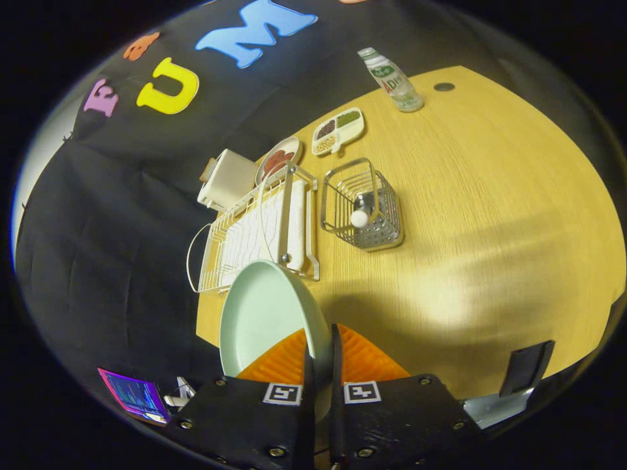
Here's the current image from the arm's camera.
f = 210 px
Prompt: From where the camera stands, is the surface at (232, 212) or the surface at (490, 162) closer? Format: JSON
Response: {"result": "surface at (490, 162)"}

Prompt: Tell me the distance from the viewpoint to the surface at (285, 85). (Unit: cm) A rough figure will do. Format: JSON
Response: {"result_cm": 57}

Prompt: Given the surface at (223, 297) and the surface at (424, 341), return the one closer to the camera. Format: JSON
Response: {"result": "surface at (424, 341)"}

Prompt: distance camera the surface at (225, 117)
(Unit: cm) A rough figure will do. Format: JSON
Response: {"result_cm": 68}

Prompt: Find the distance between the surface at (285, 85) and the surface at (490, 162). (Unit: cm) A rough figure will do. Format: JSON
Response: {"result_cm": 70}

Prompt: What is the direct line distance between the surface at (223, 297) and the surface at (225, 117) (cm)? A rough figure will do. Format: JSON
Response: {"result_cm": 77}

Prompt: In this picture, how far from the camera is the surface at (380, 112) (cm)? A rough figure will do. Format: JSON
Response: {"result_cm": 43}

